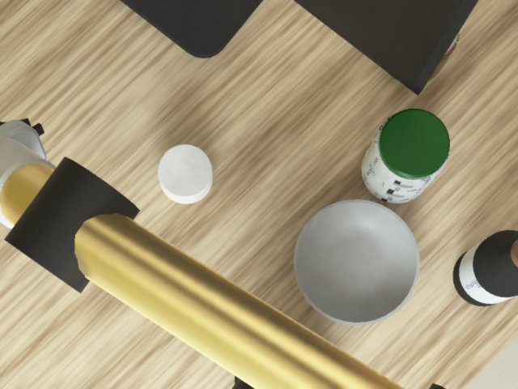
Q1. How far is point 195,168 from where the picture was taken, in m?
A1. 1.37

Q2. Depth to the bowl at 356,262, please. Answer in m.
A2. 1.39

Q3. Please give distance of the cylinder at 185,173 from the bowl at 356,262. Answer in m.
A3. 0.19

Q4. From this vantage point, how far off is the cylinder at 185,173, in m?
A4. 1.36

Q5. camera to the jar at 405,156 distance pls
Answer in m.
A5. 1.26

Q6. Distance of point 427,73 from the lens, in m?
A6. 1.23

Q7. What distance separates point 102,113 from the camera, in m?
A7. 1.41

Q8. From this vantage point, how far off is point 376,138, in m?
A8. 1.28

